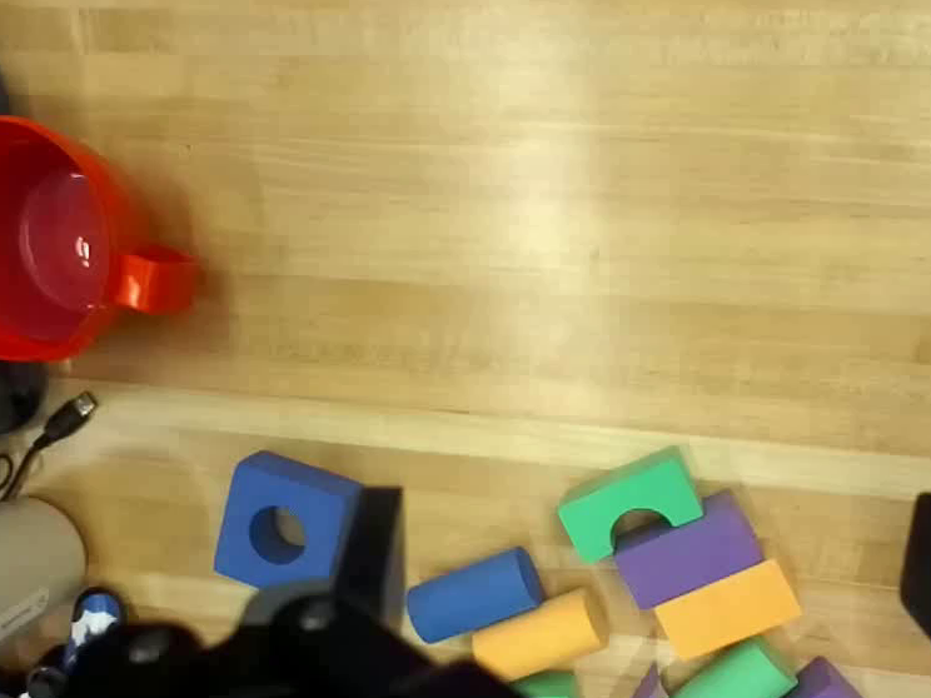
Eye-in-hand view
The true width of the yellow-orange rectangular block at (742, 604) is 3.5 cm.
The span of the yellow-orange rectangular block at (742, 604) along its longest direction is 7.4 cm.
Along the camera's viewing axis, the yellow-orange rectangular block at (742, 604) is 52.0 cm out.
